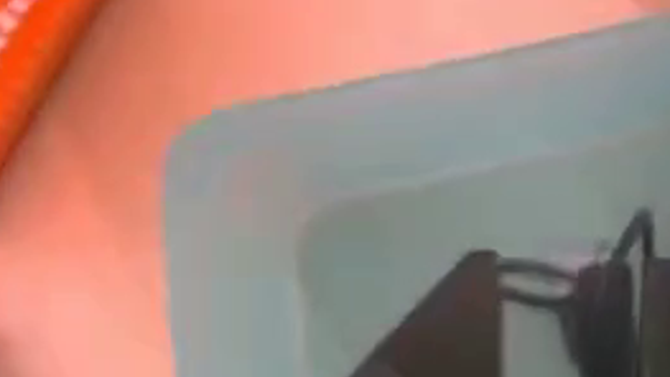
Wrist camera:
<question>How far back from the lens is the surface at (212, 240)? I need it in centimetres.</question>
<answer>21.5 cm</answer>
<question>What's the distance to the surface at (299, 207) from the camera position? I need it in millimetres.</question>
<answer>270 mm</answer>
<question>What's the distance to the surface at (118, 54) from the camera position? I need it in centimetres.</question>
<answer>30.6 cm</answer>
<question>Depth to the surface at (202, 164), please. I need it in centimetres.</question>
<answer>21.6 cm</answer>
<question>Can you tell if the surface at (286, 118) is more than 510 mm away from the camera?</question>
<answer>No</answer>
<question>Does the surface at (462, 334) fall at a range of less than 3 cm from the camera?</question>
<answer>No</answer>
